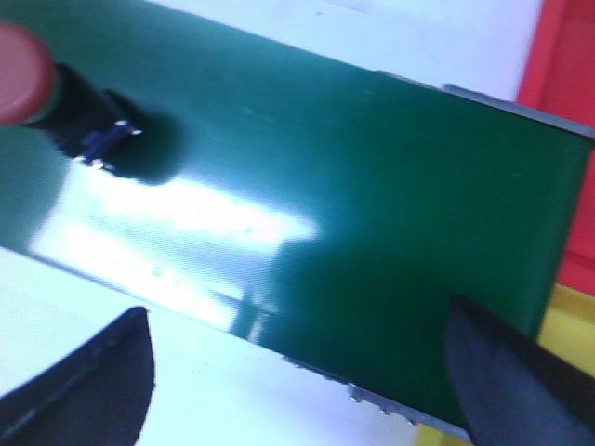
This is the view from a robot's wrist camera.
Euclidean distance to the red button from fingertips: 13.8 centimetres.
